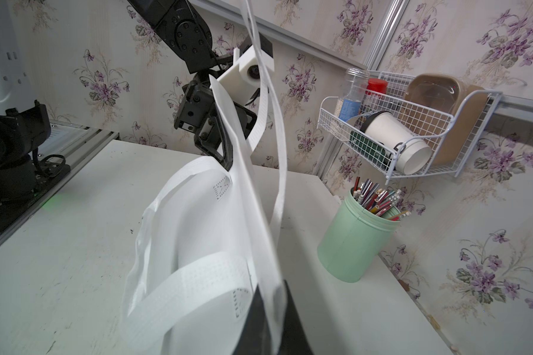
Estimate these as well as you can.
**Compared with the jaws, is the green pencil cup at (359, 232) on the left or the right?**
right

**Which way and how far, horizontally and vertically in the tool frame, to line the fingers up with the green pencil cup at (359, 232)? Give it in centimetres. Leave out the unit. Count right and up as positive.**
(16.2, -15.9)

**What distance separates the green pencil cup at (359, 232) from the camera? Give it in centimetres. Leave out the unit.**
36.3

